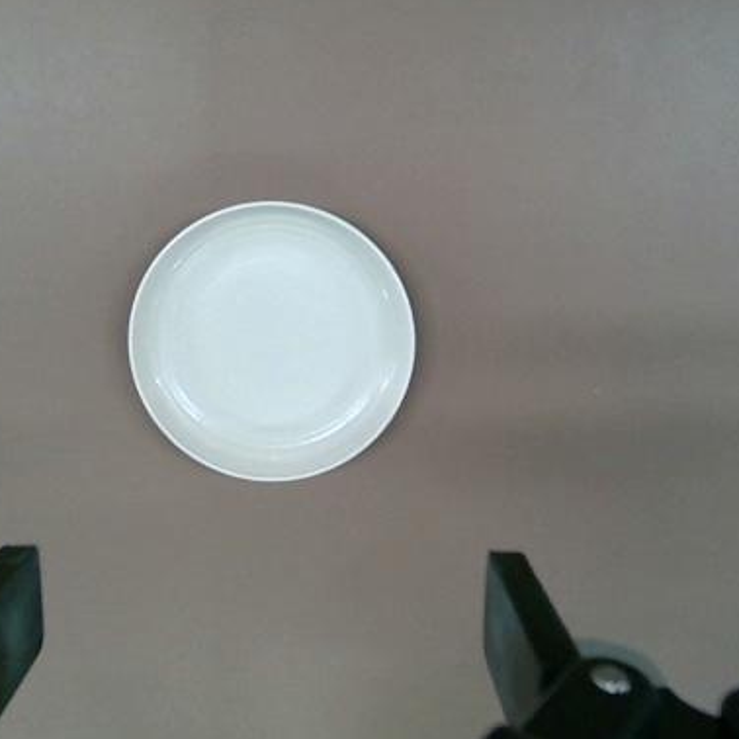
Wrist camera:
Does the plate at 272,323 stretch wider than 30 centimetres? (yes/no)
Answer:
no
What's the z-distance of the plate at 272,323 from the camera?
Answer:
roughly 54.1 centimetres
